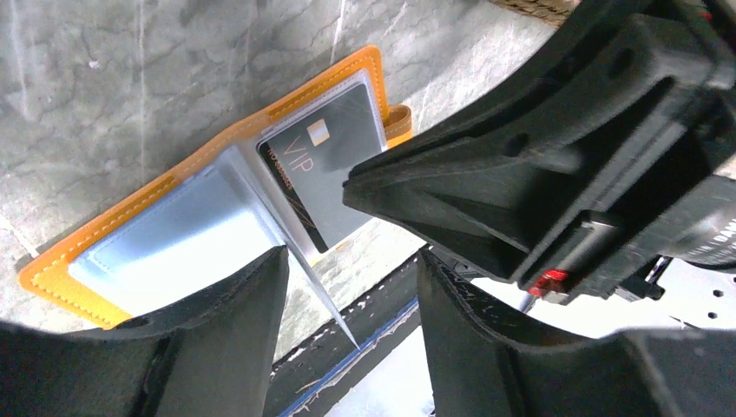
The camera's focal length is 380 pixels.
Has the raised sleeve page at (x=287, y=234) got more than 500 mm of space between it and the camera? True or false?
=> false
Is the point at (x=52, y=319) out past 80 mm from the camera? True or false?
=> true
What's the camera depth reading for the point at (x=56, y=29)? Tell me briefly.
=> Estimated at 100 mm.
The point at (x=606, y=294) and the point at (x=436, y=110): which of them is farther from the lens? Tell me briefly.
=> That's the point at (x=436, y=110).
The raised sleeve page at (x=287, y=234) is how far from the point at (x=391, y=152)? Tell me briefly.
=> My estimate is 73 mm.
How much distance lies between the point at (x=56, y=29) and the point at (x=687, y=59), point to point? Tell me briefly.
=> About 155 mm apart.
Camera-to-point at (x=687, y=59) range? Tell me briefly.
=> I'd estimate 80 mm.
